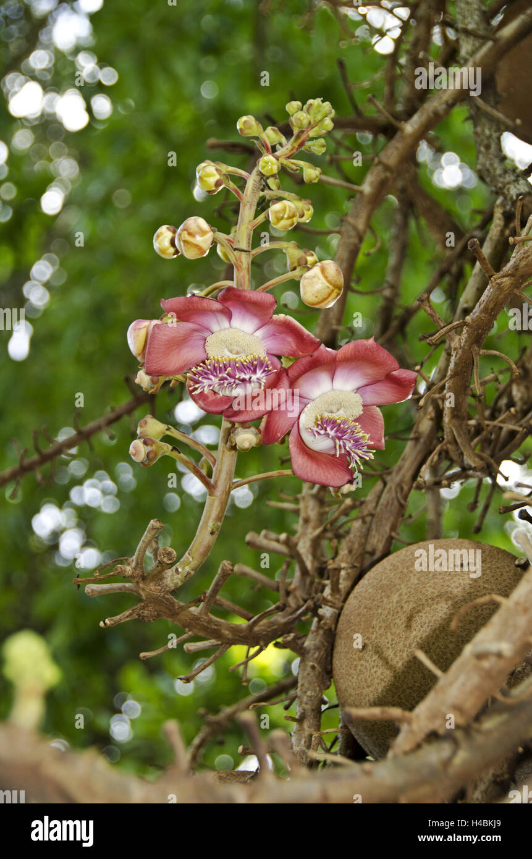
I need the actual distance from the flower cluster at (261, 336) to the white ring of stamen at (233, 345), not the on-screen one.

My estimate is 0.021 m.

Let me know the depth of the pink petal at (282, 415).

Somewhere near 0.813 m.

the camera and the pink flower at (332, 408) less than 0.3 m apart? Answer yes or no.

no

From where this photo was taken, how far away is the flower cluster at (261, 336)?

0.806 m from the camera.

Between the pink petal at (282, 415) and the round brown fruit at (410, 627), how far is it?

Straight line: 0.164 m.

I'm checking: the white ring of stamen at (233, 345) further than 0.5 m from the camera? Answer yes or no.

yes

how far is the purple-tipped stamen at (230, 374) from the pink flower at (332, 408) in real life

The distance is about 0.074 m.

